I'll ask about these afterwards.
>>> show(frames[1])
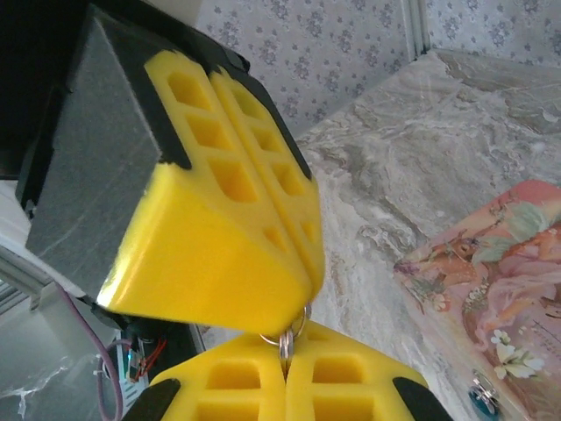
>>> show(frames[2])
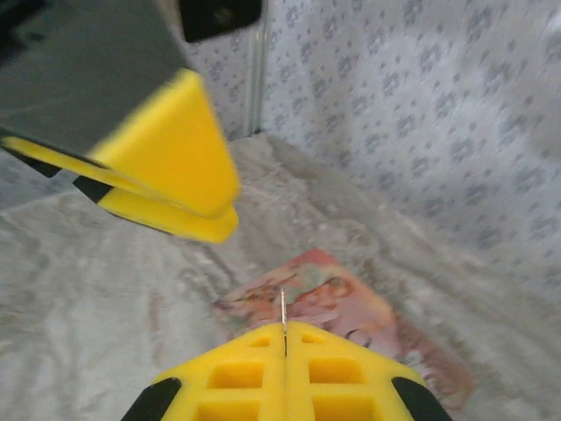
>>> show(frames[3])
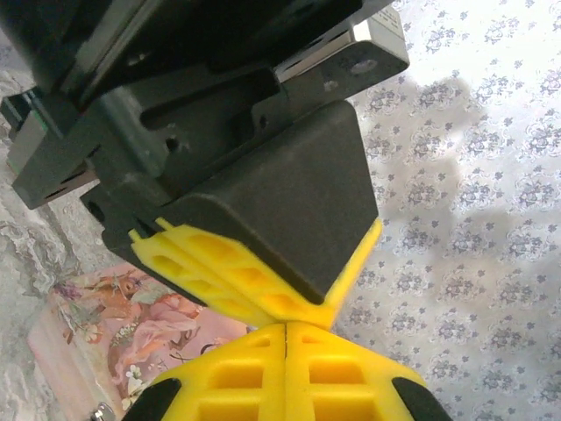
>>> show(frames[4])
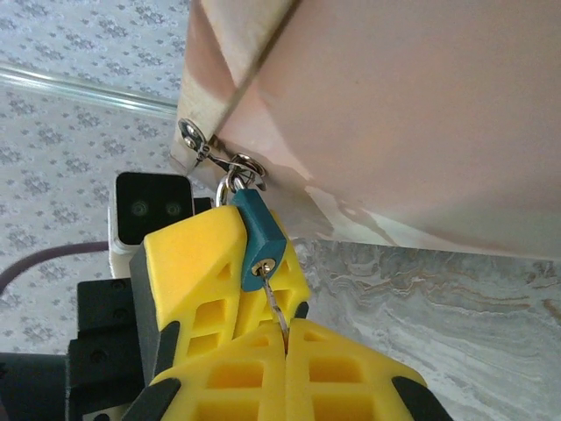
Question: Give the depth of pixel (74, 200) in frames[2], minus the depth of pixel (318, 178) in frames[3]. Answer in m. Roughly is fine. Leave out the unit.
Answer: 0.56

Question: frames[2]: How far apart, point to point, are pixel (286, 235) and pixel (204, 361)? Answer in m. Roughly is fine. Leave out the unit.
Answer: 0.56

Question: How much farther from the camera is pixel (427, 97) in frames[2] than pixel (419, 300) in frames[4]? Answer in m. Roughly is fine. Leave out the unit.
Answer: 0.42

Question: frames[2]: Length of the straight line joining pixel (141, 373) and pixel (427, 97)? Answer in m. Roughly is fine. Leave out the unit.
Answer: 0.64

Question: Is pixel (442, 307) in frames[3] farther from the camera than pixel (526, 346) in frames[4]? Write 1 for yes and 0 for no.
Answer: 1

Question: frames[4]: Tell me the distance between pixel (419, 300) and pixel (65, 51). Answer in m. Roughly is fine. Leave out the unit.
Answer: 0.81

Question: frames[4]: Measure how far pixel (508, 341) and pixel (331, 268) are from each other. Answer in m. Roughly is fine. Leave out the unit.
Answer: 0.18

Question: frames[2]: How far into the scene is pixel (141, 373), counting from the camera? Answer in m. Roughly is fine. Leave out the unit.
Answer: 0.40

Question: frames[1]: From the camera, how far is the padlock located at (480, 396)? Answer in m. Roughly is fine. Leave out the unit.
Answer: 0.26

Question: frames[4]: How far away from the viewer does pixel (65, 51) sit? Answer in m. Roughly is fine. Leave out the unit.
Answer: 0.69

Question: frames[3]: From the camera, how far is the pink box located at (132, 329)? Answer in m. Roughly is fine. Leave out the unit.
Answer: 0.32

